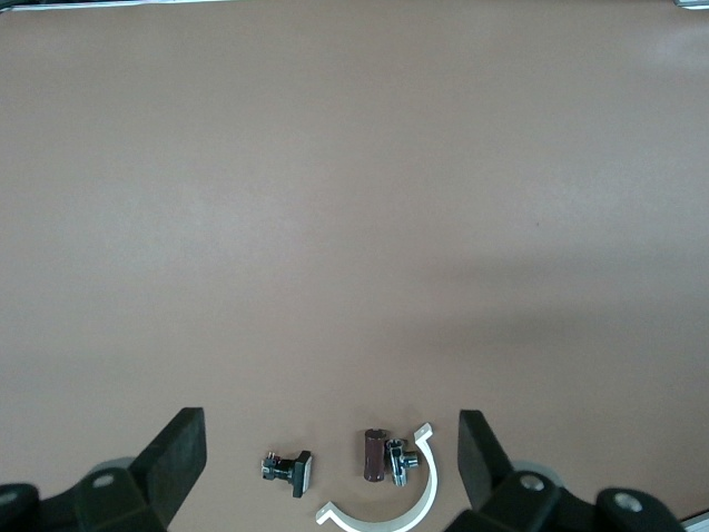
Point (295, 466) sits 22 in from the camera.
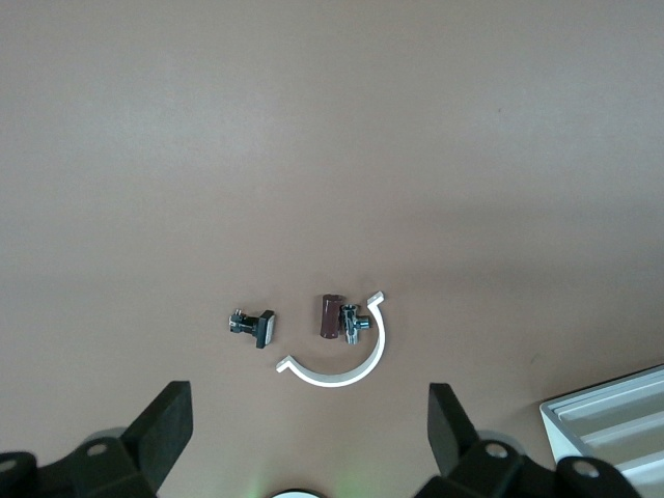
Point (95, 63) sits 21 in from the camera.
